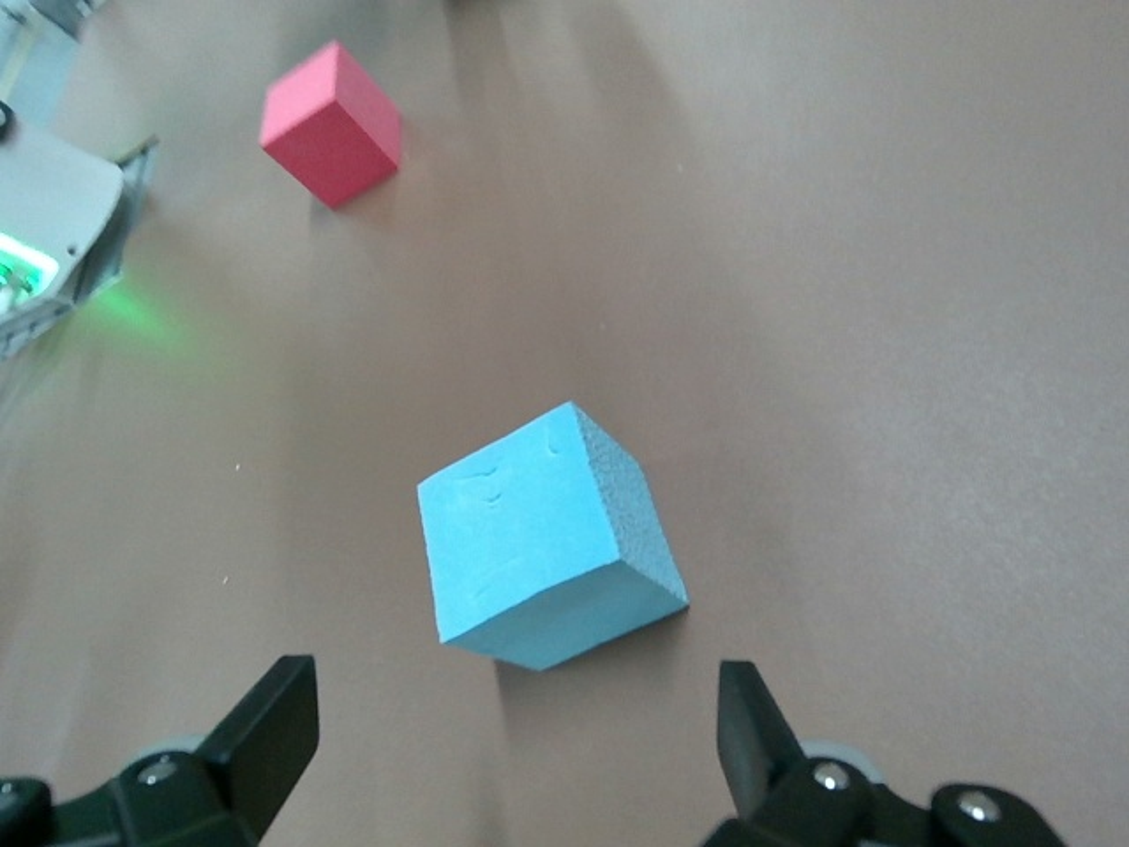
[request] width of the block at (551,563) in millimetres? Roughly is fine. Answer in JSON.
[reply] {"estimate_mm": 83}
